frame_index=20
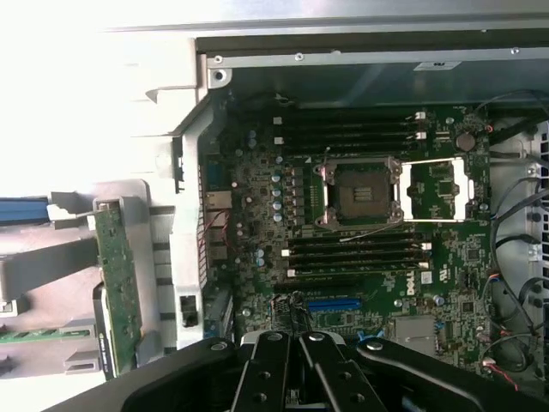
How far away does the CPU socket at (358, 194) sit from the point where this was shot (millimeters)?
359 mm
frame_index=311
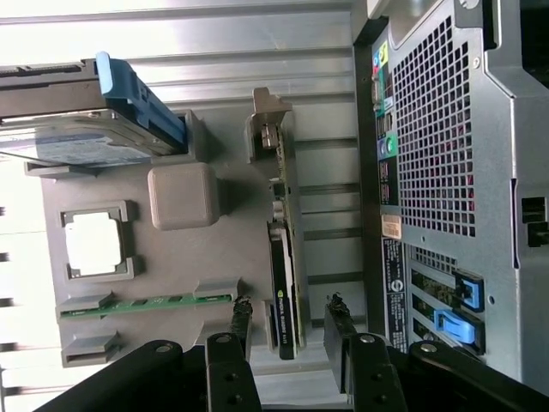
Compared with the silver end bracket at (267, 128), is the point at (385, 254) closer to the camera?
no
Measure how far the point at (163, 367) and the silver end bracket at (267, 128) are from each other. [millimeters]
154 mm
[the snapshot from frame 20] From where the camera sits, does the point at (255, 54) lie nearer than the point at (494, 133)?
yes
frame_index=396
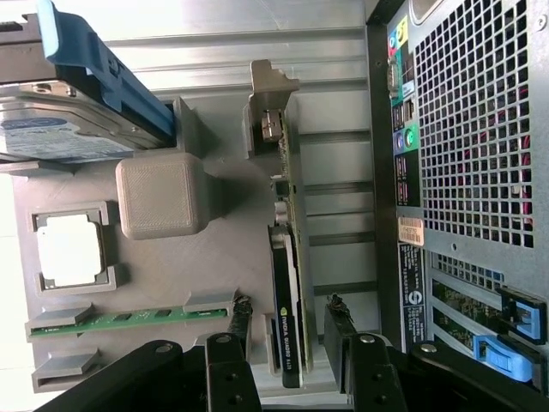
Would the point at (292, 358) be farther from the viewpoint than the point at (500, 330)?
yes
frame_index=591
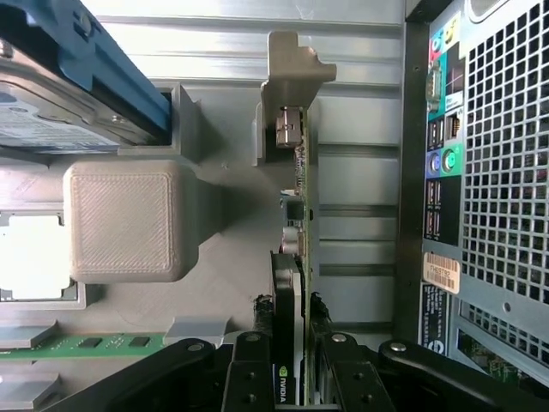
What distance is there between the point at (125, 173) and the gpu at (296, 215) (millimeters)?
82 mm
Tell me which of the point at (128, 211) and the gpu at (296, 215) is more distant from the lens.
the gpu at (296, 215)
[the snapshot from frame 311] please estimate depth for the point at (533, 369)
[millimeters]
134 mm
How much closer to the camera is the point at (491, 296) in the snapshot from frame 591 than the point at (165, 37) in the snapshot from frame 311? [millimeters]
143 mm
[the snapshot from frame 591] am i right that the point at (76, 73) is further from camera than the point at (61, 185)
no
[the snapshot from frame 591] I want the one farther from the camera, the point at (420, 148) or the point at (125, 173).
the point at (420, 148)
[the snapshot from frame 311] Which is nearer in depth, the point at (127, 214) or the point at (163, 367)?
the point at (163, 367)
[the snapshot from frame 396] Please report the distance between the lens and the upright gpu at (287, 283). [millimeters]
183 mm
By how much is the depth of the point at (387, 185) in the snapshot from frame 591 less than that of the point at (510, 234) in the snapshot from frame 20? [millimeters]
152 mm
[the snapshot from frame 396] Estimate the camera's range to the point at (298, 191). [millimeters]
260 mm
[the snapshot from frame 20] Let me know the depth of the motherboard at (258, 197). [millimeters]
357 mm
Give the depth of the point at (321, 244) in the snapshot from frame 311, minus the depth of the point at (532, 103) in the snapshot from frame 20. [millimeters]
-53 mm
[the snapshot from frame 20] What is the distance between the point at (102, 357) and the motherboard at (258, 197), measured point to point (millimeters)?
207 mm
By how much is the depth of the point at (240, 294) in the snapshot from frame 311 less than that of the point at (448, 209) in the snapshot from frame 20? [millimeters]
69 mm
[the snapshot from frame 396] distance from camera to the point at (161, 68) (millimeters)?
258 mm
